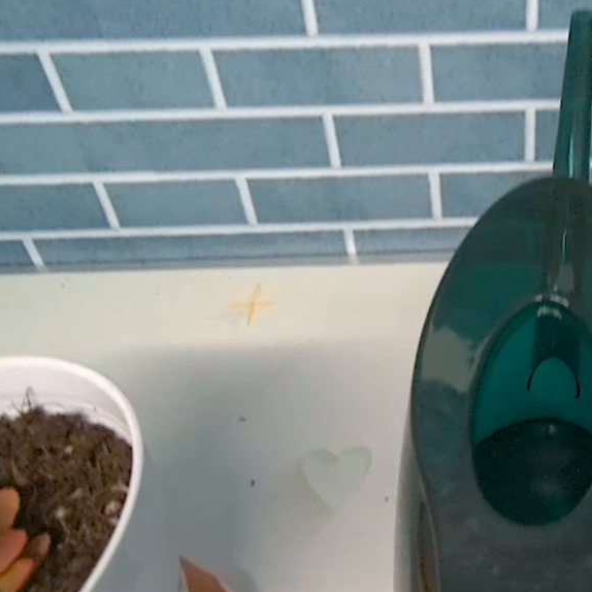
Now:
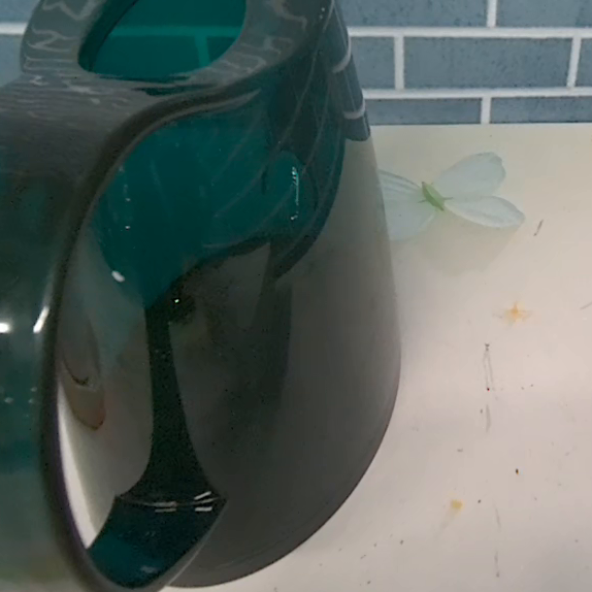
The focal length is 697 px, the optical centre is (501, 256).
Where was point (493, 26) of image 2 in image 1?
out of view
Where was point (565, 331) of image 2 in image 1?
out of view
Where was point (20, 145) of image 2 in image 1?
out of view
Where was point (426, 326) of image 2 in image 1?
out of view
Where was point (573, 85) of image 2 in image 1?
out of view
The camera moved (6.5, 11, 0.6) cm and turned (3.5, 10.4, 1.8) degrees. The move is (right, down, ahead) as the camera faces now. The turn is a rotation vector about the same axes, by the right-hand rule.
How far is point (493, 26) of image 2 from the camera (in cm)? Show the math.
Same point in image 1: out of view, so can't triangulate
Depth ≈ 47.6 cm
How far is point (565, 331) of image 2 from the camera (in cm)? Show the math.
Same point in image 1: out of view, so can't triangulate
Depth ≈ 31.3 cm
